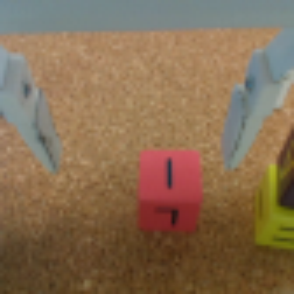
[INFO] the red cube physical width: 3.2 cm
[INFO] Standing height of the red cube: 3.7 cm
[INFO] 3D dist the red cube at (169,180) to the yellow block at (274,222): 5.8 cm
